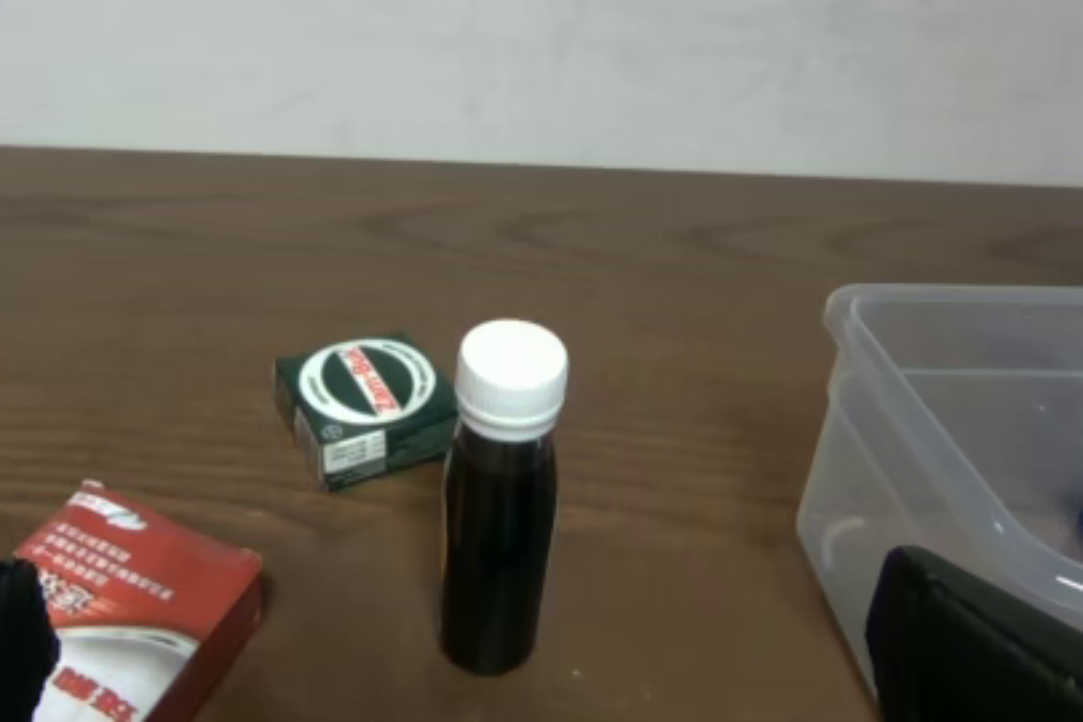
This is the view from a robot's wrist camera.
Tell me how wide the bottle is. Reply in plain English.
Answer:
Looks like 31 millimeters.
Which is the far one, the small green box or the bottle? Reply in plain English.
Answer:
The small green box sits farther back.
How far apart are the bottle at <514, 365> and the small green box at <365, 397> in real space, point to point? Reply in plain English.
Answer:
Roughly 132 millimeters in a straight line.
